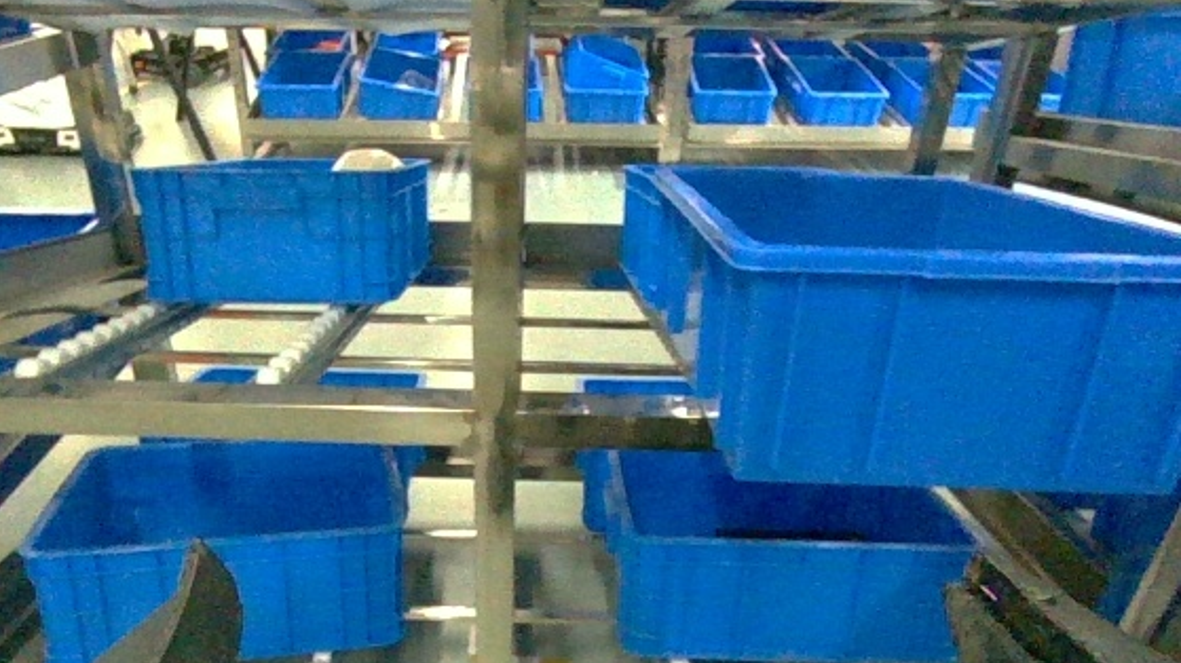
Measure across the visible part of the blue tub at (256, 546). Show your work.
Actual span: about 41.3 cm
Edge pixels: (27, 568), (400, 533)
Span in the image = sqrt((400 - 27)^2 + (568 - 533)^2) = 375 px
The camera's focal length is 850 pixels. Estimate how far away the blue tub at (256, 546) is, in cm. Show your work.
Distance = focal length * actual span / span in the image = 850 * 41.3 / 375 = 93.6 cm
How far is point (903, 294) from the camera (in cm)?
54.9
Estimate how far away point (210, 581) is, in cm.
9.1
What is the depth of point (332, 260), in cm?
105.4
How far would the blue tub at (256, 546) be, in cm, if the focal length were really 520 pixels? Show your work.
Distance = focal length * actual span / span in the image = 520 * 41.3 / 375 = 57.3 cm
